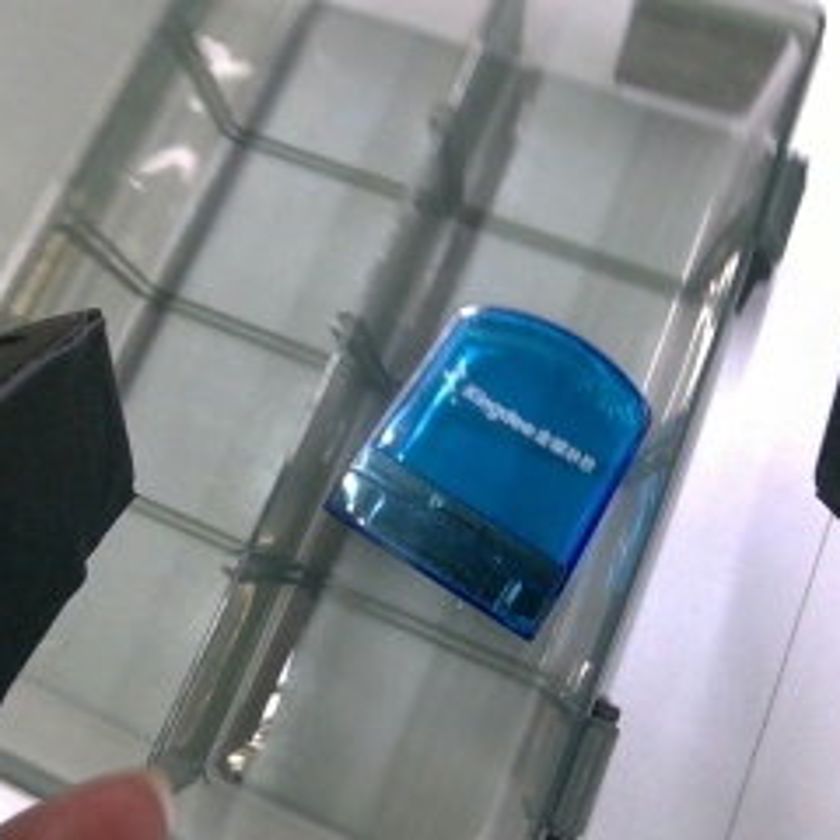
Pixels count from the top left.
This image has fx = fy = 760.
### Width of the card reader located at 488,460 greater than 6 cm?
Nope.

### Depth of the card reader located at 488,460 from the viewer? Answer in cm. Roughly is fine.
15

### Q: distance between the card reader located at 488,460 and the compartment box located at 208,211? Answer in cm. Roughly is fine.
10

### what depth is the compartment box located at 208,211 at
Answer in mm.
196

